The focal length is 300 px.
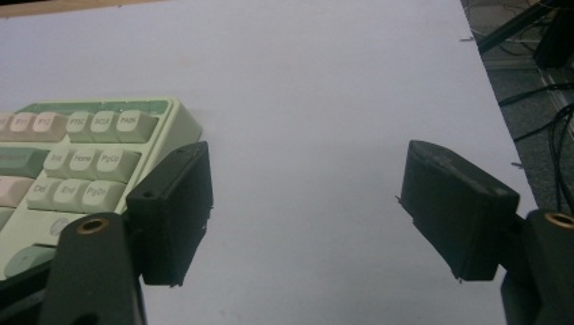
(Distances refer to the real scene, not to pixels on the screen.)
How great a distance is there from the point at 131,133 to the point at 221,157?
0.055 metres

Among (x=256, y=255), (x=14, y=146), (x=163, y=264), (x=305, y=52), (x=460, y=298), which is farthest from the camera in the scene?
(x=305, y=52)

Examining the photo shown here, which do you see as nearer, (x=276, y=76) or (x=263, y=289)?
(x=263, y=289)

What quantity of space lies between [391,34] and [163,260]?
0.247 metres

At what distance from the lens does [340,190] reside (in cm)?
16.5

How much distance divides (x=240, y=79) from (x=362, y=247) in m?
0.166

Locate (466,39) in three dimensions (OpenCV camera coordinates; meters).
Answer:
(0.138, -0.094, 0.224)

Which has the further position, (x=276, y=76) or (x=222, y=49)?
(x=222, y=49)

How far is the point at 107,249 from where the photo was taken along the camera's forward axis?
0.197 ft

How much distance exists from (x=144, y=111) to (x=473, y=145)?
0.201 meters

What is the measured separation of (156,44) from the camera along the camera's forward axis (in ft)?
1.008

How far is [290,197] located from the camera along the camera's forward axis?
169 millimetres

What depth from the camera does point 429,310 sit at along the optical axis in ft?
0.406

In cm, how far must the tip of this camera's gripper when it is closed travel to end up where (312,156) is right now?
7.1

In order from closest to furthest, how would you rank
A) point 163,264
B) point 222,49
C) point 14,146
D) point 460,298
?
1. point 163,264
2. point 460,298
3. point 14,146
4. point 222,49

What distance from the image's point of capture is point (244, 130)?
0.208m

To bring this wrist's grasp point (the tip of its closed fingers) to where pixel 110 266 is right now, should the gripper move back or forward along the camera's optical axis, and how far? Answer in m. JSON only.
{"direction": "back", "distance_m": 0.056}

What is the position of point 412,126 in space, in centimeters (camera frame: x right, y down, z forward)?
(7.8, -2.2, 18.2)

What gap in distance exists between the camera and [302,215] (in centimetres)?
15.9

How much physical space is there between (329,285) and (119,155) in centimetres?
13.0

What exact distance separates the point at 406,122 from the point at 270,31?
16.6 cm

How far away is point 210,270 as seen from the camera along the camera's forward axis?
0.151m

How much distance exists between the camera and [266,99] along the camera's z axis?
223 millimetres

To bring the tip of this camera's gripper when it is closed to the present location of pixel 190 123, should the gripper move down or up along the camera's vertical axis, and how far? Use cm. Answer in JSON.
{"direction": "up", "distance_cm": 3.3}

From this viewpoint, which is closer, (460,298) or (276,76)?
(460,298)

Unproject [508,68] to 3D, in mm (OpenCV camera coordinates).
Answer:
(760, -322, 1001)

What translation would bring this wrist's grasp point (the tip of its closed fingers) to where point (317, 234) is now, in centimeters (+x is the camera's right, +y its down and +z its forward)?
(0.7, 3.1, 3.9)
